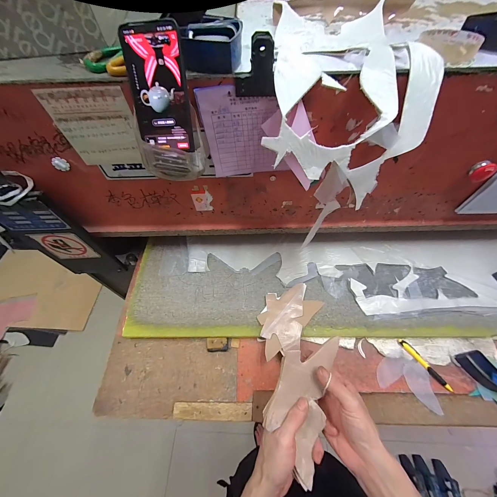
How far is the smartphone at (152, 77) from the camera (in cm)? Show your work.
Edge pixels: (147, 21), (168, 147)
Actual size across the line of sight ≈ 16.9 cm
Size in pixels = √((168 − 147)² + (147 − 21)²) = 128 px
Focal length ≈ 220 px
Depth = focal length × actual size / size in pixels = 220 × 16.9 / 128 = 29.0 cm
